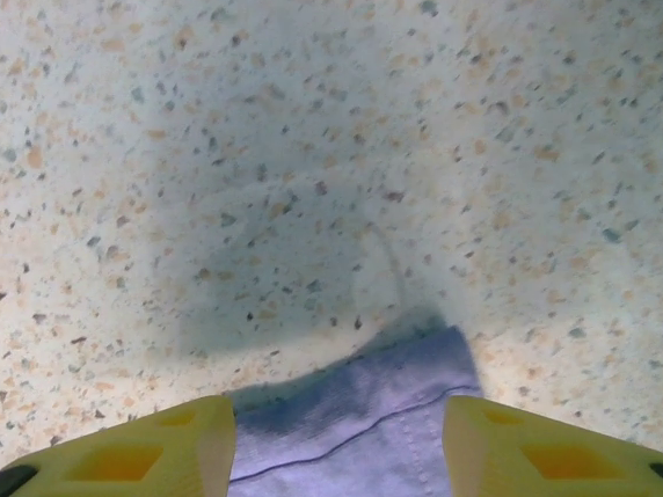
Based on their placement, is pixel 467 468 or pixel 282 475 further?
pixel 282 475

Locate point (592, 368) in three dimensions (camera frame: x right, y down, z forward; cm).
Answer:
(6.7, 3.1, 11.6)

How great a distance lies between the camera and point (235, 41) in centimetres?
10.7

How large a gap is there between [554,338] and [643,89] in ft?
0.220

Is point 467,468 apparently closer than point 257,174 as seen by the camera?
Yes

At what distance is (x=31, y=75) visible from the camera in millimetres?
105

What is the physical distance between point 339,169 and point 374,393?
0.181 feet

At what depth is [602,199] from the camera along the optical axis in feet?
0.375

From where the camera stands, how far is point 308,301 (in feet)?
0.364

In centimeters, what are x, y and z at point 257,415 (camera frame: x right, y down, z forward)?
(-1.8, 4.1, 11.0)

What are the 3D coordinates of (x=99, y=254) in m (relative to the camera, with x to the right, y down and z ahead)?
(-0.055, 0.001, 0.107)

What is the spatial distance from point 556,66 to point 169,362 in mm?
120

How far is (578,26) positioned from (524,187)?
0.139ft

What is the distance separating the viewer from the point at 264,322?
4.35 inches

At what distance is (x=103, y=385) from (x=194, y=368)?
0.022 m

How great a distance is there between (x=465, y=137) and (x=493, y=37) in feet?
0.083

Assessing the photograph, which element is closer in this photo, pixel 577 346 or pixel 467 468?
pixel 467 468

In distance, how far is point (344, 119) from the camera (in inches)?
4.31

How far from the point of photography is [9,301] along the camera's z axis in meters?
0.106

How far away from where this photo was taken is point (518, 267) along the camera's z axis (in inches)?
4.47

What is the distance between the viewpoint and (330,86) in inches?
4.29
